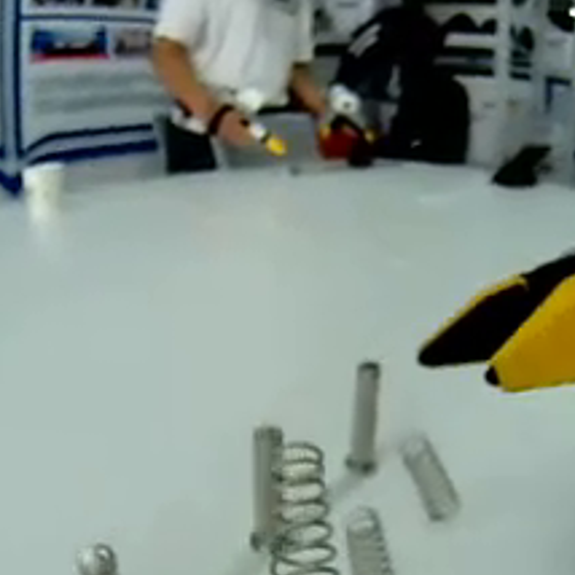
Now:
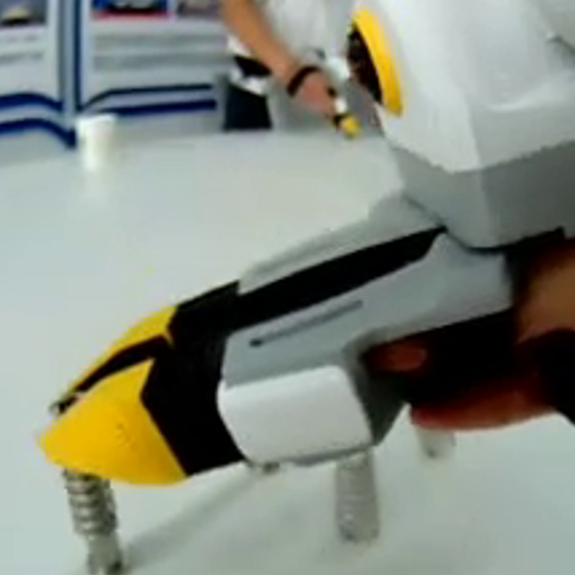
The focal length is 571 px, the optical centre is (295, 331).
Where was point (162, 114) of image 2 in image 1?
[103, 157]
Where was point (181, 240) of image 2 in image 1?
[143, 296]
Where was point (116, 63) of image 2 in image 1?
[56, 106]
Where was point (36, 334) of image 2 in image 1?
[9, 409]
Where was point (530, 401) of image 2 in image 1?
moved
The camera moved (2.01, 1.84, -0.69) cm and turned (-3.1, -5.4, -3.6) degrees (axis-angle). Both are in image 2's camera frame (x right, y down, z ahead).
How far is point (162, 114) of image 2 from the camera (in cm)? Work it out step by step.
In image 1: (103, 157)
Lens distortion: too large to triangulate
Estimated depth ≈ 240.8 cm
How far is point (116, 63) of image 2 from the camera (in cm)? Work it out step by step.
In image 1: (56, 106)
Lens distortion: too large to triangulate
Estimated depth ≈ 213.3 cm
